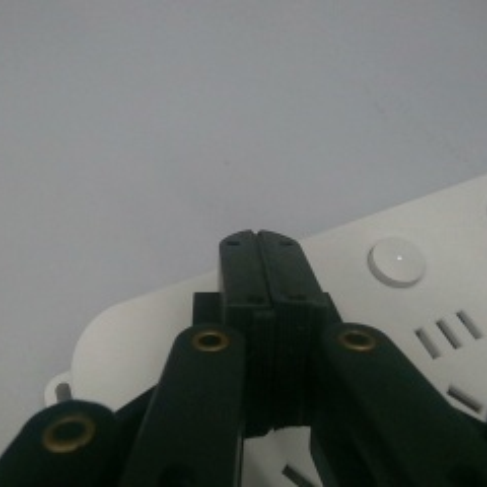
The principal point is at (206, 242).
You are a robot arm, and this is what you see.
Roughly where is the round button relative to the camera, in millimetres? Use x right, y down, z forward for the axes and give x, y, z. 51, 5, 118
